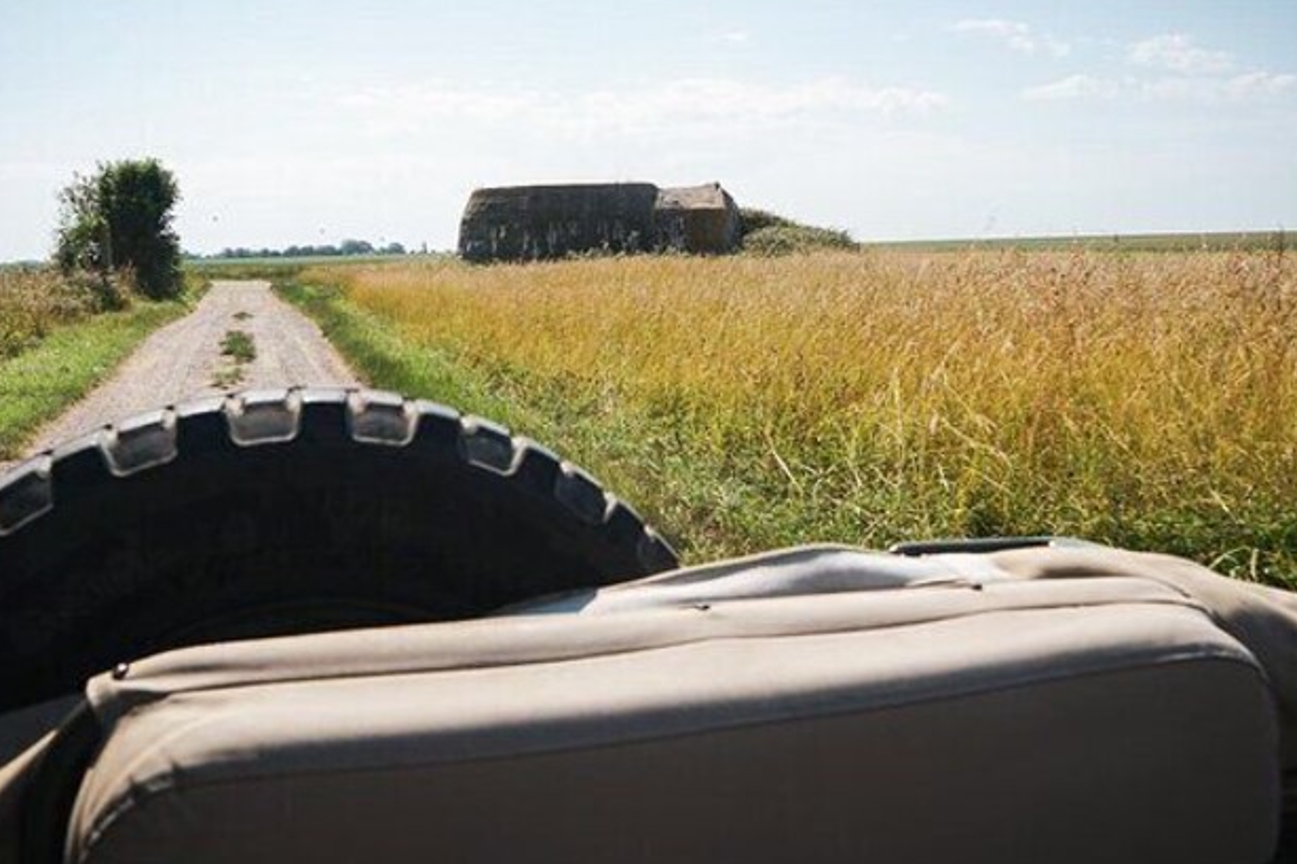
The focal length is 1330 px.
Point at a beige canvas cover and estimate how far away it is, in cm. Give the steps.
Pixel: (691, 765)
Edge pixels: (83, 791), (1274, 740)
Span in the image = sqrt((1274 - 83)^2 + (791 - 740)^2) = 1192 px
True span ≈ 86.8 cm
Depth = focal length * true span / span in the image = 1330 * 86.8 / 1192 = 96.8 cm
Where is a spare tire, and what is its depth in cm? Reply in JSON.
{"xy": [197, 556], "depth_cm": 110.7}
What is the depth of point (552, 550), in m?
1.153
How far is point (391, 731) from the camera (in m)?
0.931
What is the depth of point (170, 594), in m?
1.104
